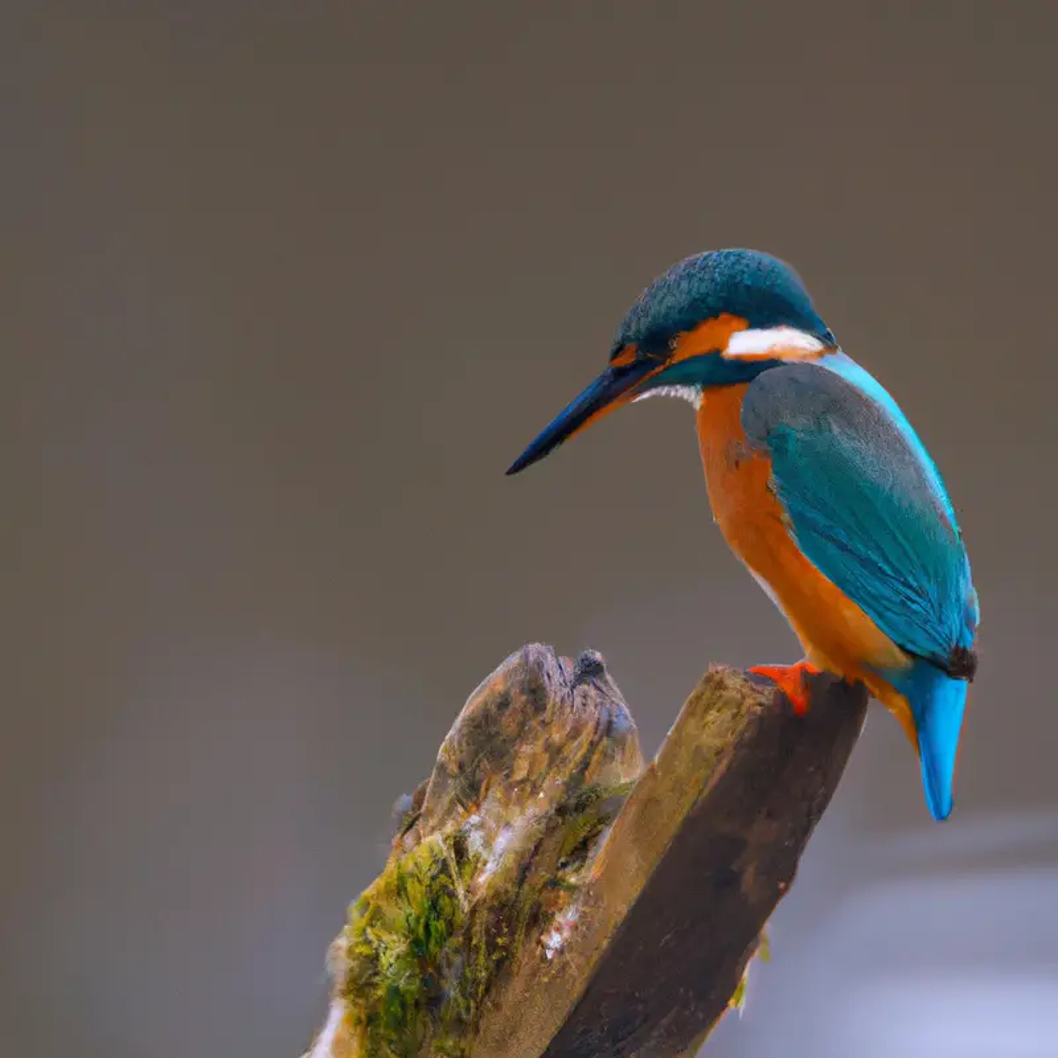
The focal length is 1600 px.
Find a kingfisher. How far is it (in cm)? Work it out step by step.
Position in the image: (810, 487)
Opposite edges: (667, 273), (948, 812)
Apparent size = √((948 - 667)² + (812 - 273)²) = 608 px
True size ≈ 13.5 cm
Depth = focal length · true size / apparent size = 1600 · 13.5 / 608 = 35.5 cm
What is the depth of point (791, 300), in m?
0.372
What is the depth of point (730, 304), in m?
0.370
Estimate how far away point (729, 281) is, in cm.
36.9
